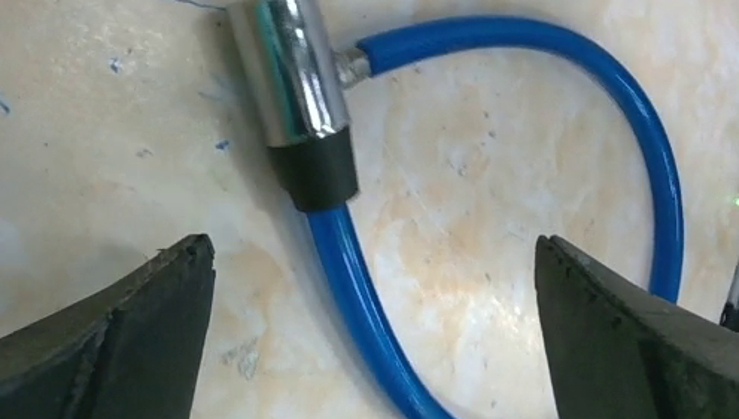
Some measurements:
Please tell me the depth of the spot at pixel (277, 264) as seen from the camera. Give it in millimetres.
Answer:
195 millimetres
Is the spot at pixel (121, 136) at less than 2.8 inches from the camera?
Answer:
No
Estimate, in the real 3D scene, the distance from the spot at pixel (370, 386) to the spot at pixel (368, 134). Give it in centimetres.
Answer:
8.4 centimetres
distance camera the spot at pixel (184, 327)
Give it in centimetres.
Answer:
12.7 centimetres
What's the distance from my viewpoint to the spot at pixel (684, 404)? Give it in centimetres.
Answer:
8.0 centimetres
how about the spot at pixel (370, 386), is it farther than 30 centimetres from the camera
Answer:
No
